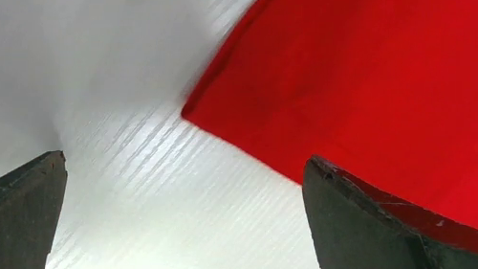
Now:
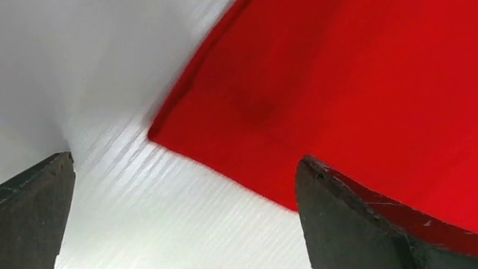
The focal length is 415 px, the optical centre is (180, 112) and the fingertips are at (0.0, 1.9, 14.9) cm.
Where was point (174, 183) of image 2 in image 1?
[204, 163]
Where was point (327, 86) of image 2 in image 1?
[355, 75]
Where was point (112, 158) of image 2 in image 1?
[145, 136]
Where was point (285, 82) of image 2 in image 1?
[315, 68]
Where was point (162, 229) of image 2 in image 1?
[188, 211]
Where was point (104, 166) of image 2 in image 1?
[135, 145]
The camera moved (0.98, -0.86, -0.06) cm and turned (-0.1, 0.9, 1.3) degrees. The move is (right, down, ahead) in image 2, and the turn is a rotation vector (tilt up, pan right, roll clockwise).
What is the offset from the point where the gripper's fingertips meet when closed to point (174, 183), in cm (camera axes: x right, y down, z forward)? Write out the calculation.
Match in image 1: (204, 163)
Lens distortion: small
Corrected for the turn = (204, 163) rotated by (0.1, -0.9, -1.3) degrees = (199, 162)
Disparity in x = 199 - 174 = 25 px
Pixels from centre = 199 - 180 = 19 px
Depth = (focal length * move right - pixels from centre * move ahead) / disparity = (415 * 0.98 - 19 * (-0.06)) / 25 = (406.7 - (-1.14)) / 25 = 407.84 / 25 = 16.3 cm
Right of the camera = (x - centre x) * depth / focal length = (174 - 180) * 16.3 / 415 = -0.2 cm
Down from the camera = (y - centre y) * depth / focal length = (183 - 112) * 16.3 / 415 = 2.8 cm
Offset = (right, down, depth) - fingertips = (-0.2, 2.8, 16.3) - (0.0, 1.9, 14.9) = (-0.2, 0.9, 1.4) cm
Would the fingertips close on that exact spot? maybe
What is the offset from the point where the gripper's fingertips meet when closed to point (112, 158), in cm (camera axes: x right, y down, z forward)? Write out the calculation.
Match in image 1: (145, 136)
Lens distortion: small
Corrected for the turn = (145, 136) rotated by (0.1, -0.9, -1.3) degrees = (139, 136)
Disparity in x = 139 - 112 = 27 px
Pixels from centre = 139 - 180 = -41 px
Depth = (focal length * move right - pixels from centre * move ahead) / disparity = (415 * 0.98 - (-41) * (-0.06)) / 27 = (406.7 - 2.46) / 27 = 404.24 / 27 = 15.0 cm
Right of the camera = (x - centre x) * depth / focal length = (112 - 180) * 15.0 / 415 = -2.5 cm
Down from the camera = (y - centre y) * depth / focal length = (158 - 112) * 15.0 / 415 = 1.7 cm
Offset = (right, down, depth) - fingertips = (-2.5, 1.7, 15.0) - (0.0, 1.9, 14.9) = (-2.5, -0.2, 0.1) cm
Would the fingertips close on that exact spot? maybe
